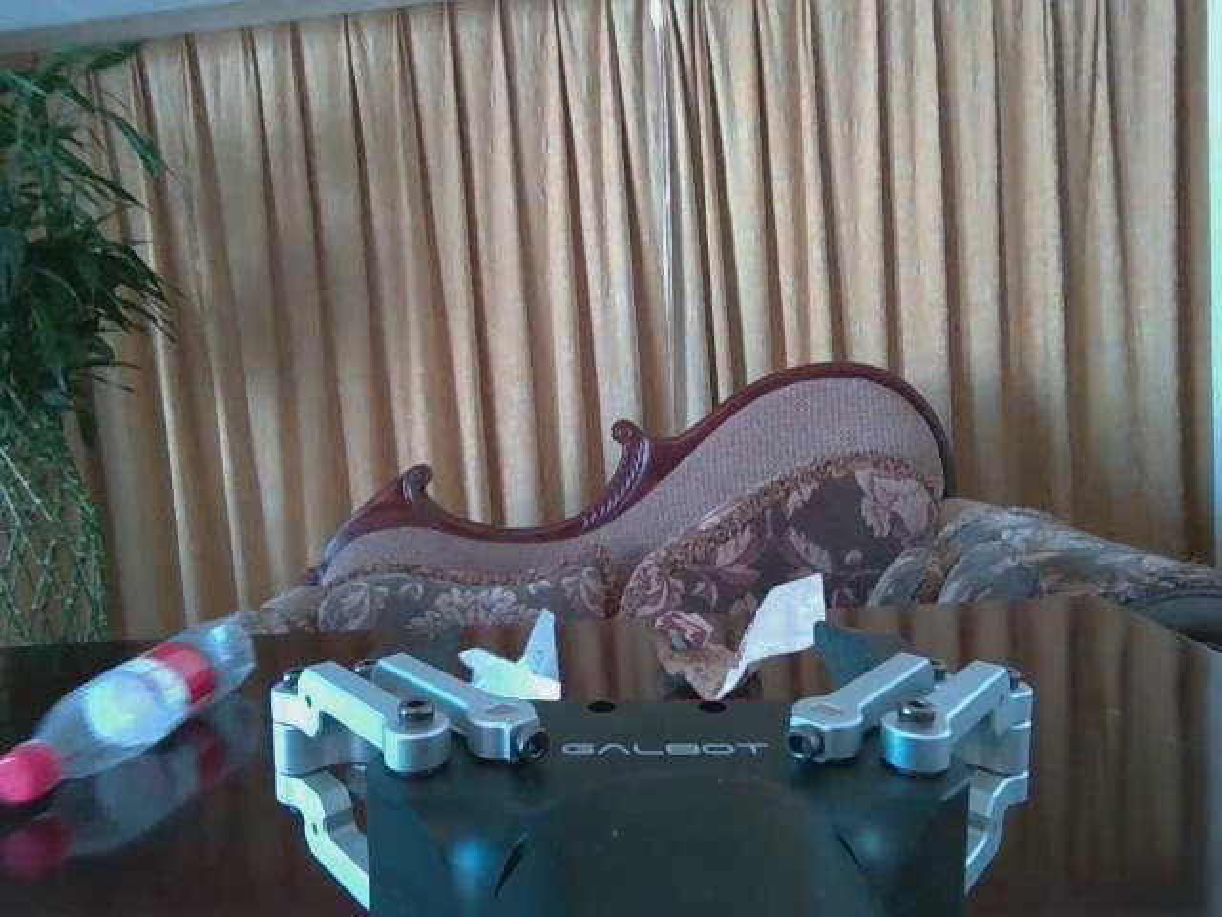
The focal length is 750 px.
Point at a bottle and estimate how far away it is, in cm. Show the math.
Position in the image: (125, 705)
Edge pixels: (103, 672), (144, 752)
Span in pixels = sqrt((144 - 103)^2 + (752 - 672)^2) = 90 px
Physical span ≈ 6.3 cm
Depth = focal length * physical span / span in pixels = 750 * 6.3 / 90 = 52.5 cm
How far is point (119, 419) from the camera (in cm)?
259.4
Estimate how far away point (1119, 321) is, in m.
2.34
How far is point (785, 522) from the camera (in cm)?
163.7
